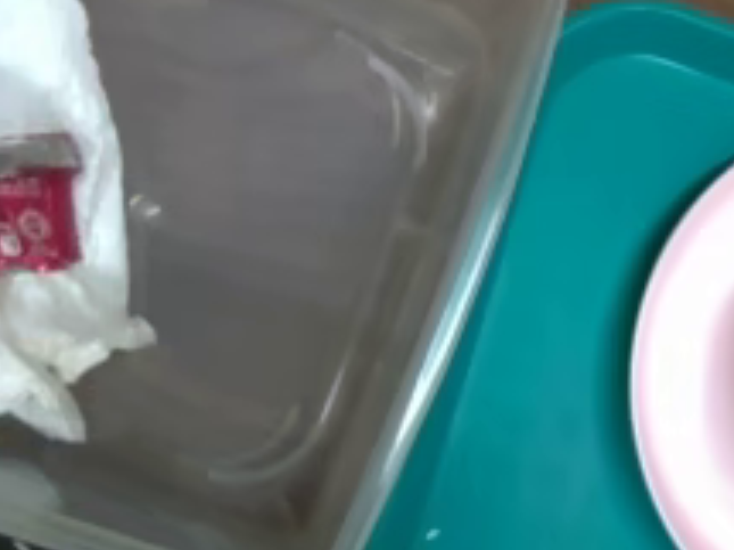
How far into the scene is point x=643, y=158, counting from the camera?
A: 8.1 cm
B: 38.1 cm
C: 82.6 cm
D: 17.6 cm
B

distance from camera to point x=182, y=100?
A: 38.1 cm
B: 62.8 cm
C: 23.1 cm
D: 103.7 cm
A

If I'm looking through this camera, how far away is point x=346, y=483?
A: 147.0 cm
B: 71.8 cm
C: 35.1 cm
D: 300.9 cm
C

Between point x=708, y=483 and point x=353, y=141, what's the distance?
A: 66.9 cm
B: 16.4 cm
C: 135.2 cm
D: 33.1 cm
B

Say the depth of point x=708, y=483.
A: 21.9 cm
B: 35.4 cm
B

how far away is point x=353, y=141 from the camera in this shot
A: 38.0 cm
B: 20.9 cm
A

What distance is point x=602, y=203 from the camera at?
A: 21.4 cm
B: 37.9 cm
B

